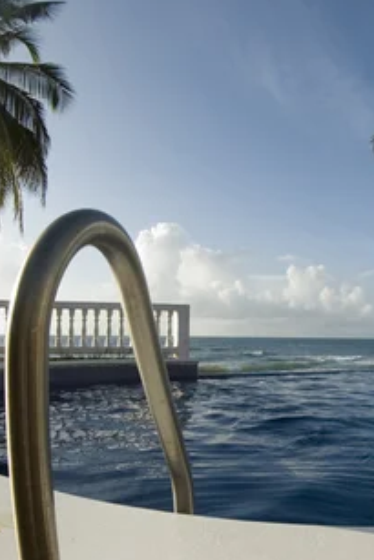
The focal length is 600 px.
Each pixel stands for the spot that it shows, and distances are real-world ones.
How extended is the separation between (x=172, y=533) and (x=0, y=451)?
3.93 metres

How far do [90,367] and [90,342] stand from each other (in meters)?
3.00

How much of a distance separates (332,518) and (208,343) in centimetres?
6070

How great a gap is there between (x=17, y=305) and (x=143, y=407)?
684 cm

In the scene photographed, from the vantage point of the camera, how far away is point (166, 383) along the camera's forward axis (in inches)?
78.9

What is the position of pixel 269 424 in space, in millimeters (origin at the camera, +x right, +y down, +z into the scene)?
(989, 1741, 6964)

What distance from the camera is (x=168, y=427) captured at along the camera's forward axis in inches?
80.4

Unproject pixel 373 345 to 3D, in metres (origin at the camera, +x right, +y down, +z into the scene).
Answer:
(23.69, 8.43, 73.56)

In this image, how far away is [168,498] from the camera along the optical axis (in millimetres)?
4006

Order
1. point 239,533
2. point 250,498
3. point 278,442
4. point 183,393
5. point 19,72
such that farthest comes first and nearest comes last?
point 19,72, point 183,393, point 278,442, point 250,498, point 239,533

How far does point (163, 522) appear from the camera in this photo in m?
1.95

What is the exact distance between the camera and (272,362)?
33.4 m

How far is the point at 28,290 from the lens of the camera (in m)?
1.22

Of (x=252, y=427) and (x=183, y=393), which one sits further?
(x=183, y=393)

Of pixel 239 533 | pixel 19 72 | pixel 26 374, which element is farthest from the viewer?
pixel 19 72

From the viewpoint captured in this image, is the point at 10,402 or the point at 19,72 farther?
the point at 19,72

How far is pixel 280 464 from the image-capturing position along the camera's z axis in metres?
5.04

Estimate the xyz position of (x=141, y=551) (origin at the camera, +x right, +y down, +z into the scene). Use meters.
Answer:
(-0.14, 0.82, 1.74)

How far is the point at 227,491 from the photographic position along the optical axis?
14.0ft

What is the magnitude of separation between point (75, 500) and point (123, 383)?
8.96 m

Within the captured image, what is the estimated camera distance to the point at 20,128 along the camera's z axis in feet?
54.2

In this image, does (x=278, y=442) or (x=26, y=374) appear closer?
(x=26, y=374)

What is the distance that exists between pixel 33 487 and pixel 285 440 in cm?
515
